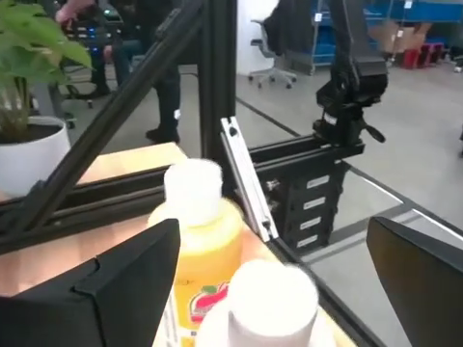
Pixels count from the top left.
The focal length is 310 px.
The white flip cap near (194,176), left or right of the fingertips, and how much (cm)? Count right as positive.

-3.8

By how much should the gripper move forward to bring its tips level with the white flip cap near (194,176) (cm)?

4.6

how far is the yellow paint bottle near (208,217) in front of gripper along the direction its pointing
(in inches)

1.7

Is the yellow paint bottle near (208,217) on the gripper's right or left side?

left

